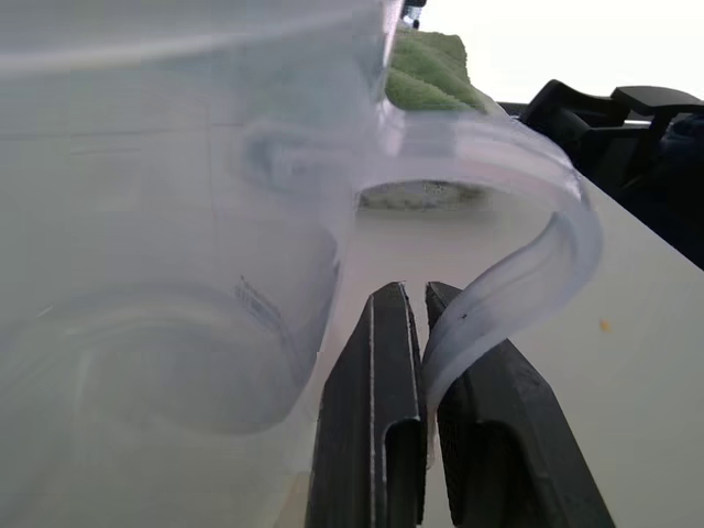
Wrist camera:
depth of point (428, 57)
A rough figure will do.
0.26 meters.

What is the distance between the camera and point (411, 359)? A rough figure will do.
0.07 meters.

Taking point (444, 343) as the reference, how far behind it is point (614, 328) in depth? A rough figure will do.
0.11 meters.

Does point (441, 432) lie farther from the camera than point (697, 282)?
No.

